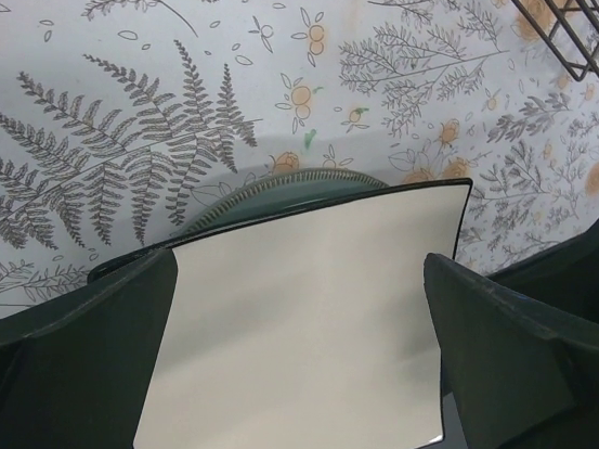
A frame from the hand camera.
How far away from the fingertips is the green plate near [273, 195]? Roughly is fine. The green plate near [273, 195] is 3 in away.
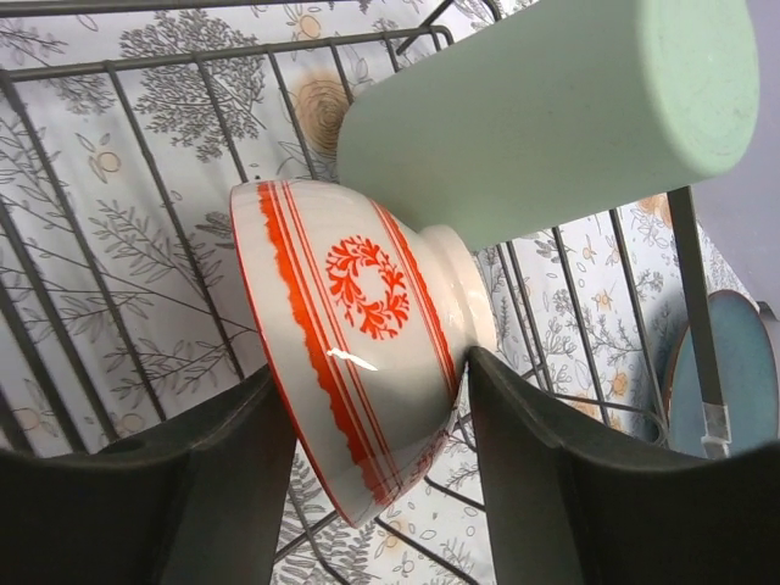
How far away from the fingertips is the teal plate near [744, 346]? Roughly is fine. The teal plate near [744, 346] is 17 in away.
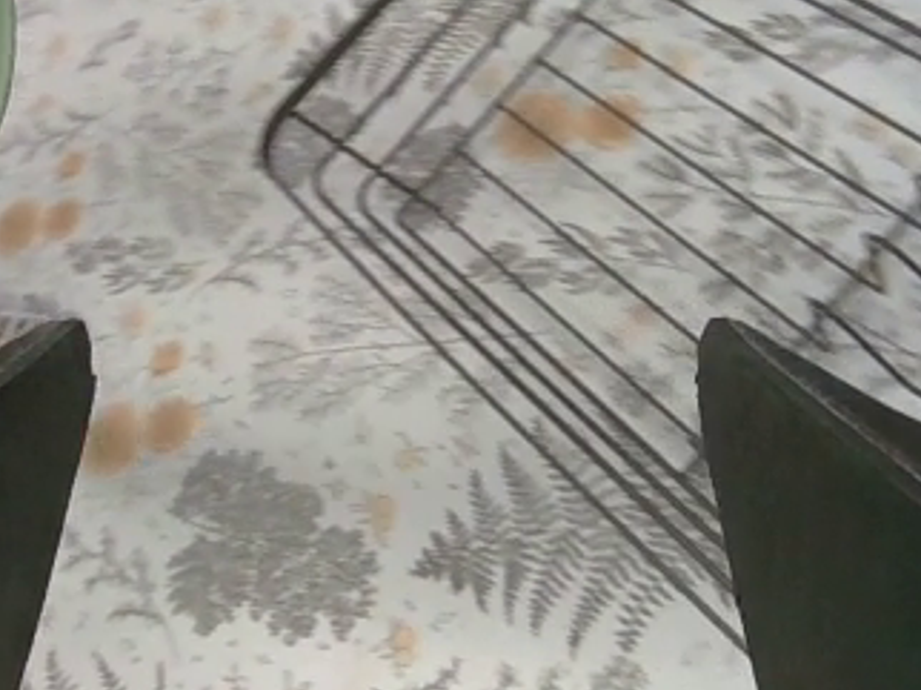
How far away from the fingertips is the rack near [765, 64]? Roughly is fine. The rack near [765, 64] is 17 in away.
